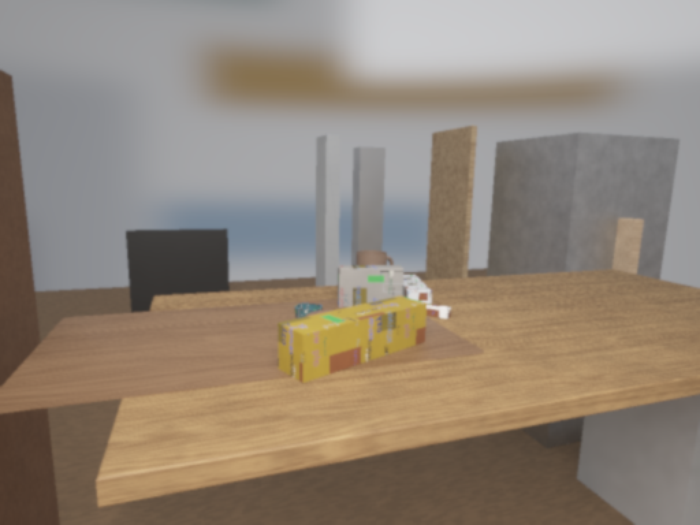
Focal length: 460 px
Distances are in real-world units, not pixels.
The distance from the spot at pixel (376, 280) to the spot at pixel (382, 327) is 271 mm.
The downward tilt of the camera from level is 10°.
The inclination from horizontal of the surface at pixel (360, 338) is 90°.
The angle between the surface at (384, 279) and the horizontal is 90°.
